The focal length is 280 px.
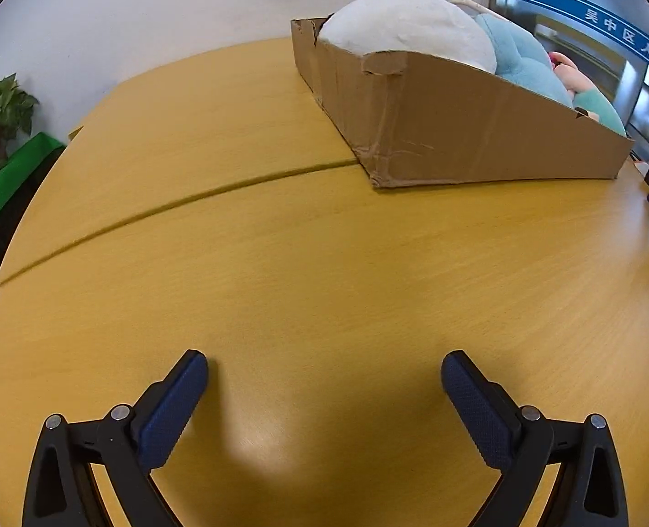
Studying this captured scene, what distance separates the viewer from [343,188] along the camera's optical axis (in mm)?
170

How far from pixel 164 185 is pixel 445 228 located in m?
0.184

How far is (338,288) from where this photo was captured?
13.0 centimetres

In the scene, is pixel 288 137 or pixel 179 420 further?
pixel 288 137

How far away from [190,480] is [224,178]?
0.546ft

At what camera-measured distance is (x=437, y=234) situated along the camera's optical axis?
15.0cm

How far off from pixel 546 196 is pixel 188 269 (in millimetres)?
273

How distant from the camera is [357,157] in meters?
0.181

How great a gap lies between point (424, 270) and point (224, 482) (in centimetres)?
13.4

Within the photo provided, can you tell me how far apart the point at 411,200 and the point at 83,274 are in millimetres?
216

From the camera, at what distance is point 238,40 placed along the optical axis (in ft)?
2.057

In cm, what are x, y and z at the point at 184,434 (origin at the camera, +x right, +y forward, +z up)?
(-5.8, 9.0, -7.0)

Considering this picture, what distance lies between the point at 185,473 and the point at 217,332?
0.217ft

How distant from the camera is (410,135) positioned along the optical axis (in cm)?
14.0

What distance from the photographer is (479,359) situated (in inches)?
4.27

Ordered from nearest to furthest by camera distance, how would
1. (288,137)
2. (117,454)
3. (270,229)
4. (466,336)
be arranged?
(117,454) → (466,336) → (270,229) → (288,137)

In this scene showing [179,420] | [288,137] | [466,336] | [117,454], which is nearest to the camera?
[117,454]

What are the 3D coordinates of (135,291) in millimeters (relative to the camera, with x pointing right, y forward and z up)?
(-101, 125, -14)

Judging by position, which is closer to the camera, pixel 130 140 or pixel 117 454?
pixel 117 454

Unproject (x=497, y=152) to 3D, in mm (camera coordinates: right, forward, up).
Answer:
(122, 160, 79)

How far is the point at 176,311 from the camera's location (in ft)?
0.395

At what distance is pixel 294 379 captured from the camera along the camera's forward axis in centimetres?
10.6

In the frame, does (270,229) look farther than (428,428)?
Yes
